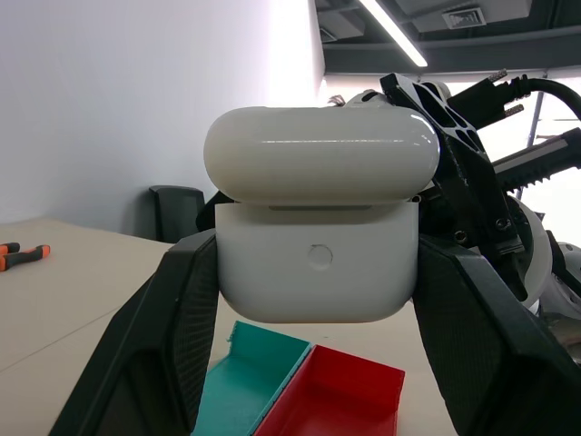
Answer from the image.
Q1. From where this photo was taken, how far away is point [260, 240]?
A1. 86 mm.

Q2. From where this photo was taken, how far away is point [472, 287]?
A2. 66 mm.

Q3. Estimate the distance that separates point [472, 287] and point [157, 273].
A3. 61 mm.

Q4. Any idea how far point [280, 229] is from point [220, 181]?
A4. 18 mm.

